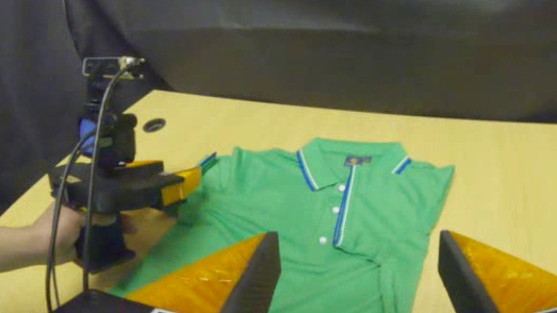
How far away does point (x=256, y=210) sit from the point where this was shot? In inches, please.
Roughly 18.3 in
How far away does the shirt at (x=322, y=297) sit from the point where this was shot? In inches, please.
Roughly 13.7 in
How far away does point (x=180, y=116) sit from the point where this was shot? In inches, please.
Roughly 28.9 in
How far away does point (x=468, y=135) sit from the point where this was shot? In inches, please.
Roughly 20.4 in
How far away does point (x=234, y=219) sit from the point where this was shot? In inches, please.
Roughly 17.8 in
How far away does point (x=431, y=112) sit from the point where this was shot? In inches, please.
Roughly 22.7 in
